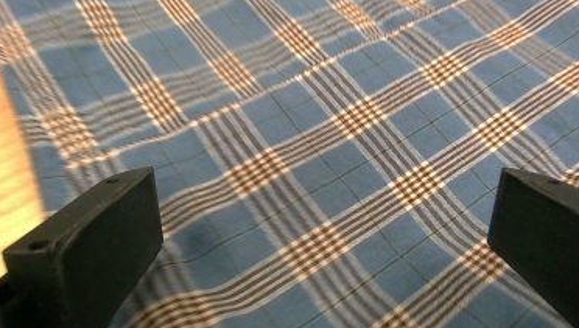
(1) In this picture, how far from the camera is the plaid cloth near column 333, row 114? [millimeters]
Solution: 136 millimeters
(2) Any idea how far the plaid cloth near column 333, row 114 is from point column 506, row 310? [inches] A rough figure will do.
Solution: 3 inches
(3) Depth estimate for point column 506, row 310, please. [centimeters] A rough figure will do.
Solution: 10 centimeters
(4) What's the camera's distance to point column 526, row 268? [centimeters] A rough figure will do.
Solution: 8 centimeters
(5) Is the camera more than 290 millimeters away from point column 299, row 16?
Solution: no
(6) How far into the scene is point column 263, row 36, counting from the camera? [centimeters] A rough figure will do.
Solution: 15 centimeters
